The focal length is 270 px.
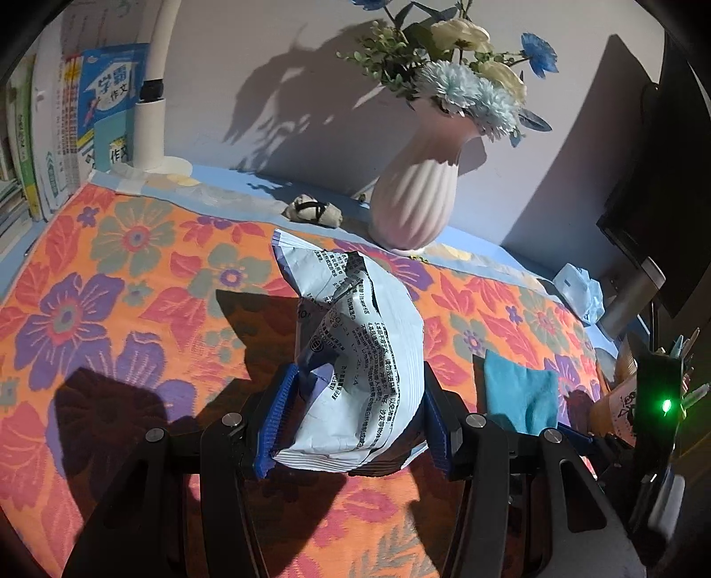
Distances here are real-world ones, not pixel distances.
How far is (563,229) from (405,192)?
41.6cm

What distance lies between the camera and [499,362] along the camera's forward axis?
217 mm

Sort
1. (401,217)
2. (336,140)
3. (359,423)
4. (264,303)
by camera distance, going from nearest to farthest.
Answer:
1. (359,423)
2. (264,303)
3. (401,217)
4. (336,140)

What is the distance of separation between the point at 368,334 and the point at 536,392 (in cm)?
21.0

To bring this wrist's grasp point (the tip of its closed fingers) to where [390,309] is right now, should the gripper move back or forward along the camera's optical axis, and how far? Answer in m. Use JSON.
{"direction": "back", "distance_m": 0.022}

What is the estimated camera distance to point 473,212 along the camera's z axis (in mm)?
414

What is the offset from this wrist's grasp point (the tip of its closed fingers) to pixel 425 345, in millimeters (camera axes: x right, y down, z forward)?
(60, 5, 84)

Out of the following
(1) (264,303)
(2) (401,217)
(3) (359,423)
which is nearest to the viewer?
(3) (359,423)

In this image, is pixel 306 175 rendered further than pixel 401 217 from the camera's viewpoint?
Yes

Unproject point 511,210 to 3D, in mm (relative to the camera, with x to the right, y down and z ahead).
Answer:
(282, -152, 408)

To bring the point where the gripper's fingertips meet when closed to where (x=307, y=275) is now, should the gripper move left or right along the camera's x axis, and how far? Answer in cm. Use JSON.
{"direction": "left", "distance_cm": 2.0}

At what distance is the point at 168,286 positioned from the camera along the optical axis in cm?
17.2

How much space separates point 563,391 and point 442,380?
0.176 meters

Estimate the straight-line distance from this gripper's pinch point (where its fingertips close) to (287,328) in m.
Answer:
0.073

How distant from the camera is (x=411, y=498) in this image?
12.5 cm

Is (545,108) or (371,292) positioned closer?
(371,292)

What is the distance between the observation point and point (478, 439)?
65 millimetres

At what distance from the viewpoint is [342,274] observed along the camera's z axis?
117mm

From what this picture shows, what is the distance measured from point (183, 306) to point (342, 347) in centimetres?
13.6

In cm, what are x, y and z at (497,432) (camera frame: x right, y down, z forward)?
(4.3, 4.0, 6.6)

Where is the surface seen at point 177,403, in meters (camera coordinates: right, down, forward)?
(-0.099, 0.060, 0.122)

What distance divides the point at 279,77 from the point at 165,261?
0.279 metres

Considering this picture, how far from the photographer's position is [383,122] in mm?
318

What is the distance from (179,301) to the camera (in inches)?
6.62

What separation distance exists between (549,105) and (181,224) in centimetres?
52.8

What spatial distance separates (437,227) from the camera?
27.6 centimetres

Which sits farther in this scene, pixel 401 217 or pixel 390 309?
pixel 401 217
